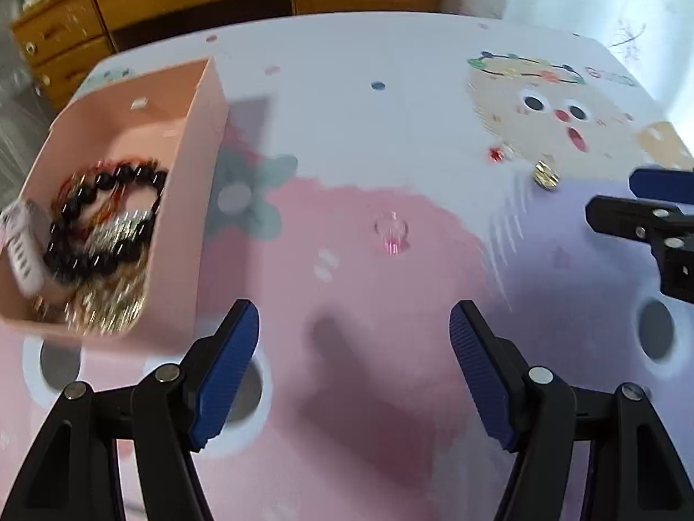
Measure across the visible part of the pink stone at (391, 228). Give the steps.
Real size ≈ 2.2 cm
Edges: (384, 214), (403, 250)
Size in pixels = √((403 − 384)² + (250 − 214)²) = 41 px
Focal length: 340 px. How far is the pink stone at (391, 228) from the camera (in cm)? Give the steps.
Depth = focal length × real size ÷ size in pixels = 340 × 2.2 ÷ 41 = 18.2 cm
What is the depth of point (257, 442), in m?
0.12
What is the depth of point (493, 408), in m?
0.07
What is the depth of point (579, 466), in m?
0.10
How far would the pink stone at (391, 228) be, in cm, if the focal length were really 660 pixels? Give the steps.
Depth = focal length × real size ÷ size in pixels = 660 × 2.2 ÷ 41 = 35.4 cm
